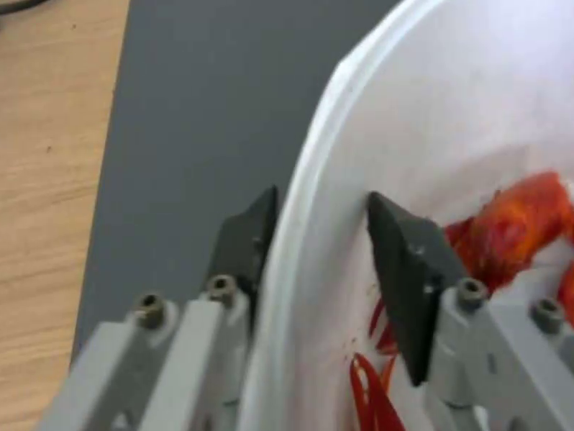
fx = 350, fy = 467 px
Prompt: Checking: how far is the spot at (32,73) from the spot at (16,52)?
A) 21.8 centimeters
B) 10.9 centimeters
C) 2.8 centimeters
D) 5.5 centimeters
Response: C

Prompt: Checking: how far is the spot at (511,109) from the spot at (185,232)?
A) 16.6 centimeters
B) 8.4 centimeters
C) 32.8 centimeters
D) 4.2 centimeters
Response: A

Prompt: Checking: how far is the spot at (11,6) from the spot at (1,139)?
A) 5.1 centimeters
B) 10.6 centimeters
Response: B

Prompt: Where along the depth axis is the spot at (95,121), counting from the camera?
A) 16.9 centimeters
B) 12.1 centimeters
C) 23.7 centimeters
Response: C

Prompt: How far into the scene is the spot at (185,232), counting from the camera?
A) 11.9 centimeters
B) 19.6 centimeters
Response: B

Prompt: Would you say the spot at (511,109) or the spot at (32,73) is farther from the camera?
A) the spot at (32,73)
B) the spot at (511,109)
Response: A

Prompt: How far off is the spot at (1,139) from whoever took this picture?
A) 24.0 centimeters
B) 12.4 centimeters
C) 6.4 centimeters
D) 3.3 centimeters
Response: A

